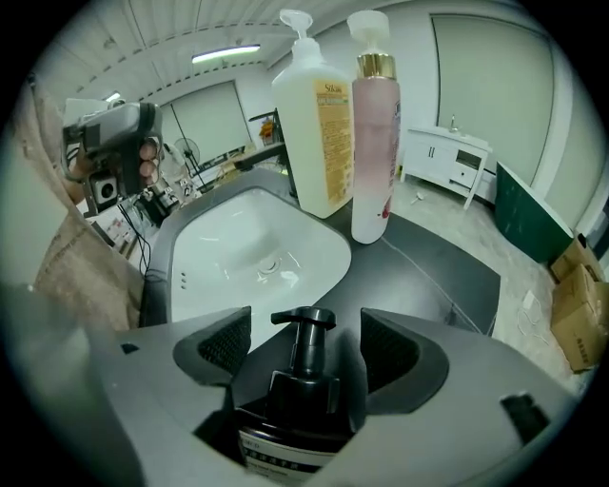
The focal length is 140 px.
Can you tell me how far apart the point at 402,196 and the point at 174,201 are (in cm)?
482.7

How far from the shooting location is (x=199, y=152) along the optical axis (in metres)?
2.634

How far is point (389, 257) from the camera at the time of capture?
0.557 ft

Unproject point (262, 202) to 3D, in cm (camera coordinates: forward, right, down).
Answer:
(43.3, -13.1, -11.8)

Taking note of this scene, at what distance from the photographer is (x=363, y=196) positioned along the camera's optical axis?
0.514 ft

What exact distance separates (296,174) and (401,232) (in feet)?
0.612

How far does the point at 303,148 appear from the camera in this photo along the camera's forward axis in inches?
6.98

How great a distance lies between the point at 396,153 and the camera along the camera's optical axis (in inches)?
4.52

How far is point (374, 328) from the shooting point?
82 millimetres

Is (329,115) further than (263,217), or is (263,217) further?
(263,217)

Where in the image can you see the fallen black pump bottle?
(303, 404)

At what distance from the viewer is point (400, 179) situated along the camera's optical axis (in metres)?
1.803

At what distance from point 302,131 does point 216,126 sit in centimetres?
449.9

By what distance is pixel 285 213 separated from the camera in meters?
0.343

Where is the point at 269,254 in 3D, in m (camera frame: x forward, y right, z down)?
(0.414, -0.101, 0.043)

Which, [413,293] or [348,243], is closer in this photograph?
[413,293]

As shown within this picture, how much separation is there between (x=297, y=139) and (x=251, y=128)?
456.1 cm
